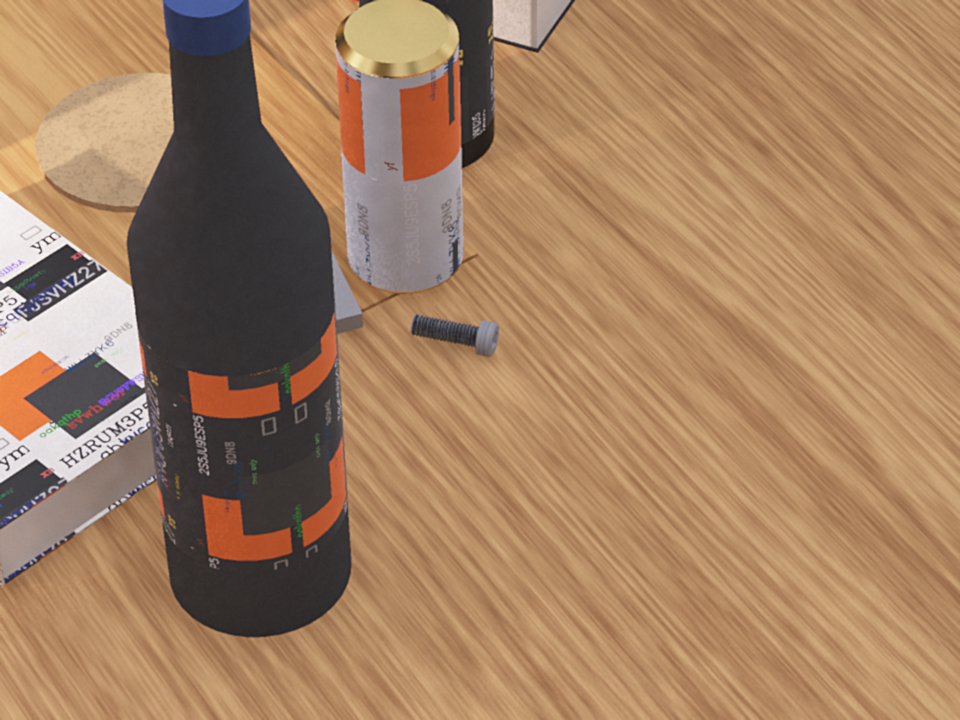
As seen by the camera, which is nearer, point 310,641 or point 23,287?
point 310,641

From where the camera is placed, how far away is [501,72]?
1488mm

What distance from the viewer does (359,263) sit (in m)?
1.367

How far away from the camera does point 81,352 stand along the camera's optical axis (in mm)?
1301

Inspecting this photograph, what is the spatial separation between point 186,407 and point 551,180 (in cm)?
33.6

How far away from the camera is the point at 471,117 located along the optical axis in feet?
4.646

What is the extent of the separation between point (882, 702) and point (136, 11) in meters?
0.557

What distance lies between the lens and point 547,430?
1.313 m

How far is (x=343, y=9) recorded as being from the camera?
60.04 inches

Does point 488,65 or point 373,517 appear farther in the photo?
point 488,65

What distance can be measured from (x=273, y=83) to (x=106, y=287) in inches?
7.61

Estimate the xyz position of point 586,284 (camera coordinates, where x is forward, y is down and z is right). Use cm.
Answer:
(137.9, -3.4, 4.9)

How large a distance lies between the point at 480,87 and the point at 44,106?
0.724ft

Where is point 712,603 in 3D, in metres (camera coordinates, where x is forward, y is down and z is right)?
(1.242, 0.100, 0.095)

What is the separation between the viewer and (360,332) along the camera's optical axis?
135.8 centimetres

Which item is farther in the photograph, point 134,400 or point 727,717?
point 134,400

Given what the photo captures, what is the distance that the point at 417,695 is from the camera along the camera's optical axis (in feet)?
3.967

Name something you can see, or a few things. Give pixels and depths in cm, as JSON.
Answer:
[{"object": "bolt", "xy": [458, 333], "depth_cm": 134.2}]
